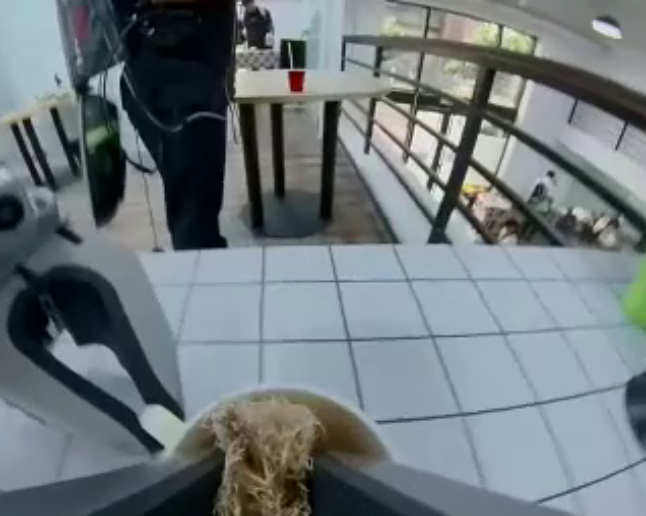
Q1. Would you say the surface at (177,277) lies more than 20 in from where the camera is? (Y/N)
A1. N

Q2. From where this photo was taken, how far away is the surface at (287,508)? In inches, please. Round it.
A2. Estimated at 3 in.

Q3. Would you say the surface at (155,393) or the surface at (311,187) is farther from the camera?
A3. The surface at (311,187), by depth.

